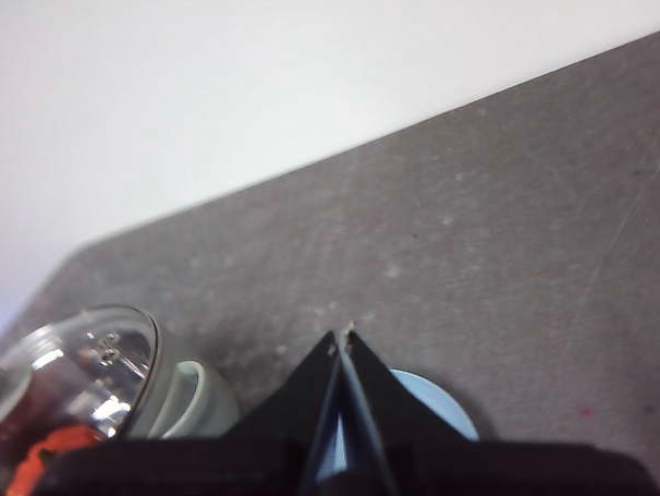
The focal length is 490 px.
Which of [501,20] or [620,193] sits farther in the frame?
[501,20]

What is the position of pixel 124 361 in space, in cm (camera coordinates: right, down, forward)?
(-19.2, 10.6, 46.6)

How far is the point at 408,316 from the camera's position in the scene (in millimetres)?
466

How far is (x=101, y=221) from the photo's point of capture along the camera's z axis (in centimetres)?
102.1

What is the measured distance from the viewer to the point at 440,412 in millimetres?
363

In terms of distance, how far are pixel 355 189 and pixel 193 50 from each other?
1.076 ft

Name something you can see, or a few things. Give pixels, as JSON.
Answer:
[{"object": "plate", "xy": [432, 399]}]

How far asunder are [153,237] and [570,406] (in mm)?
783

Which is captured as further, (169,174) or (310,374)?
(169,174)

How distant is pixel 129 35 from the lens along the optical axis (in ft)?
2.464

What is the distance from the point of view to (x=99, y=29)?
75.4cm

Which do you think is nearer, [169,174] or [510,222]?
[510,222]

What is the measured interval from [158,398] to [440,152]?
0.479 meters

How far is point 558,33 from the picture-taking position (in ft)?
2.150

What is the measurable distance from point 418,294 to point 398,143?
0.334 meters

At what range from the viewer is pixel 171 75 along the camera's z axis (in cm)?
78.5

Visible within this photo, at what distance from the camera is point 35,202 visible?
3.310 feet

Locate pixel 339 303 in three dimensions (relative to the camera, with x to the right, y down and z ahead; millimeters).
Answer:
(10, 60, 531)
